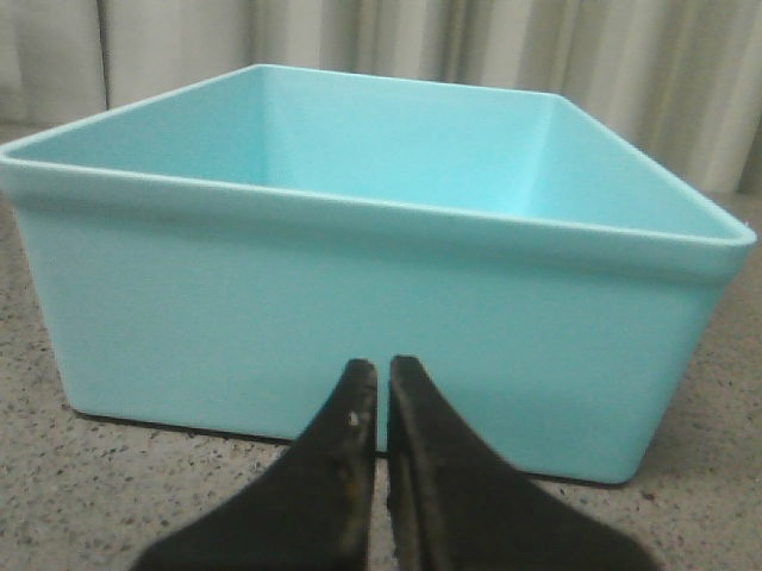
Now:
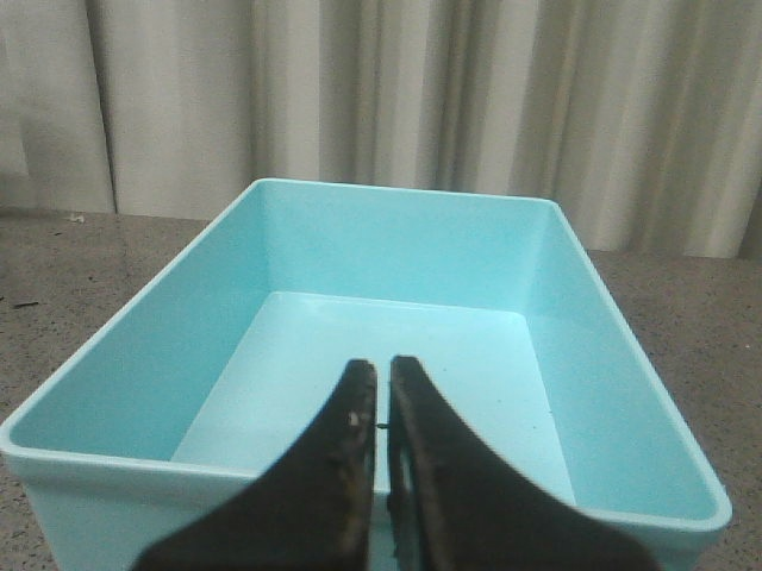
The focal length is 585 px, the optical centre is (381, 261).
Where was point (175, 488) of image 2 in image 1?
[181, 210]
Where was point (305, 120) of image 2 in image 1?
[306, 34]
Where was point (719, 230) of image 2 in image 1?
[717, 163]
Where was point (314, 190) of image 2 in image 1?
[317, 78]
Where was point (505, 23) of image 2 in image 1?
out of view
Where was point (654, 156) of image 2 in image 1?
[655, 85]
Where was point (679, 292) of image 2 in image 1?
hidden
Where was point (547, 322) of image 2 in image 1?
[550, 206]
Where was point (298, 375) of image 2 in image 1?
hidden
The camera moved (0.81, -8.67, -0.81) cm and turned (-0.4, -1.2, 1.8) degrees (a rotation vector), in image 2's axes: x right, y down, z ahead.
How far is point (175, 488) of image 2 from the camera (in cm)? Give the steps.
In image 1: (181, 210)
Lens distortion: small
Without the rotation = (181, 210) rotated by (0.4, 1.2, -1.8) degrees = (193, 212)
Disparity in y = 212 − 488 = -276 px
Pixels from centre = 212 − 261 = -49 px
Depth = (focal length × move down − pixels from centre × move ahead) / disparity = (585 × (-8.67) − (-49) × (-0.81)) / (-276) = (-5071.95 − 39.69) / (-276) = -5111.64 / (-276) = 18.5 cm
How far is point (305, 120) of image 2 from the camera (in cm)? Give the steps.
In image 1: (306, 34)
Lens distortion: small
Without the rotation = (306, 34) rotated by (0.4, 1.2, -1.8) degrees = (311, 32)
Disparity in y = 32 − 120 = -88 px
Pixels from centre = 32 − 261 = -229 px
Depth = (focal length × move down − pixels from centre × move ahead) / disparity = (585 × (-8.67) − (-229) × (-0.81)) / (-88) = (-5071.95 − 185.49) / (-88) = -5257.44 / (-88) = 59.7 cm
